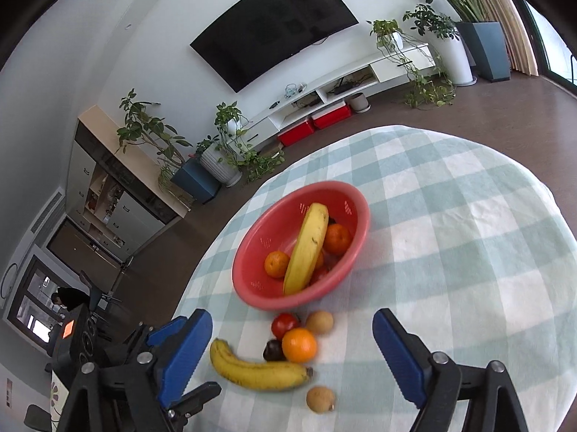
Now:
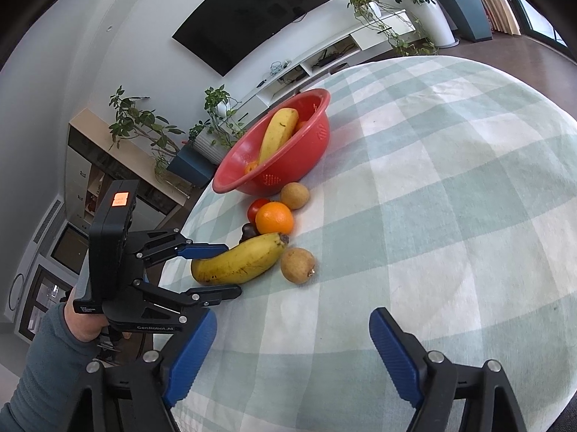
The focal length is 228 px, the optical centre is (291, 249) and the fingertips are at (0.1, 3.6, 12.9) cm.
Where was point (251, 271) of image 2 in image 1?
[276, 389]
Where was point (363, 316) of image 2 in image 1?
out of view
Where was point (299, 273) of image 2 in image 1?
[322, 410]
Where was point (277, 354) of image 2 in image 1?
out of view
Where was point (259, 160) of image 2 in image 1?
[286, 279]
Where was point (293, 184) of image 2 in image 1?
[320, 314]
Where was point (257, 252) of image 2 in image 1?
[285, 381]
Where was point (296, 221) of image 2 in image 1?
[318, 347]
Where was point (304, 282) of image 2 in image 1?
[324, 412]
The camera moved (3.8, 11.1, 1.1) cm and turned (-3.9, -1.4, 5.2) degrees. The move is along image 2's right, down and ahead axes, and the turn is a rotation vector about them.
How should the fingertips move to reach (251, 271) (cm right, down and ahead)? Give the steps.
Same point in image 1: (276, 389)
Lens distortion: too large to triangulate
Estimated depth ≈ 20.0 cm
Right of the camera = (x - centre x) · depth / focal length = (251 - 291) · 20.0 / 228 = -3.5 cm
Down from the camera = (y - centre y) · depth / focal length = (271 - 249) · 20.0 / 228 = 1.9 cm
From the fingertips = (right, down, depth) - fingertips = (-3.5, 1.9, 20.0) - (0.1, 3.6, 12.9) = (-3.6, -1.7, 7.1) cm
Between the fingers? no
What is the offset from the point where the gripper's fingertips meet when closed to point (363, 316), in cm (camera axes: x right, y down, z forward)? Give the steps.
Same point in image 1: out of view, so can't triangulate
Estimated depth ≈ 12.9 cm
Right of the camera ≈ 4.3 cm
Down from the camera ≈ 4.1 cm
From the fingertips = (right, down, depth) - fingertips = (4.3, 4.1, 12.9) - (0.1, 3.6, 12.9) = (4.2, 0.5, 0.0) cm
Between the fingers? maybe
